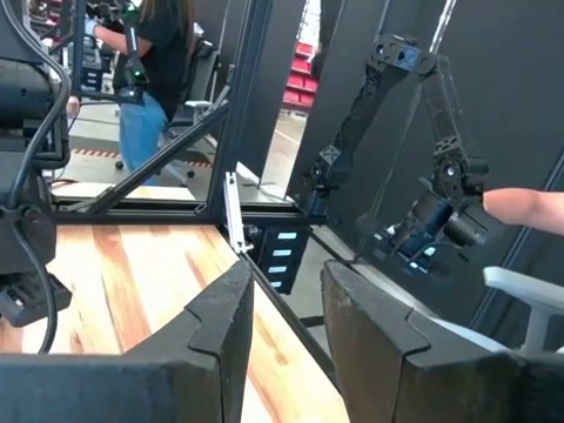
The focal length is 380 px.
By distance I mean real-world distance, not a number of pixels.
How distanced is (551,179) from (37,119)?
1.90 meters

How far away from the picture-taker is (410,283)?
88.28 inches

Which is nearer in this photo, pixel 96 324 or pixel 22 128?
pixel 22 128

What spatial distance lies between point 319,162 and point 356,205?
181.9cm

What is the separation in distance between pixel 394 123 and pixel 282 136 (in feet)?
5.63

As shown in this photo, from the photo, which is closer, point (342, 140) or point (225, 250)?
point (225, 250)

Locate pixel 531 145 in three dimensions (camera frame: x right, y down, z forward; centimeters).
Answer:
(107.2, -28.6, 170.3)

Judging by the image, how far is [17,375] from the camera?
0.107ft

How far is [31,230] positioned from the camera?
253mm

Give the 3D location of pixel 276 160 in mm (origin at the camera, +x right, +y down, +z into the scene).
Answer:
(-57, -489, 3662)

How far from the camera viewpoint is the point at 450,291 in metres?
2.04

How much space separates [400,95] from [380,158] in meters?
0.39

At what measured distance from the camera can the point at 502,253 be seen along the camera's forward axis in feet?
6.03

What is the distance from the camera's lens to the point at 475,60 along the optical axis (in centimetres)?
189.0

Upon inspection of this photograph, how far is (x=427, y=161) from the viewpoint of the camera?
7.231 ft

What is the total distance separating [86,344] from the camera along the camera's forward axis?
400mm

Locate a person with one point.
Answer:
(147, 81)
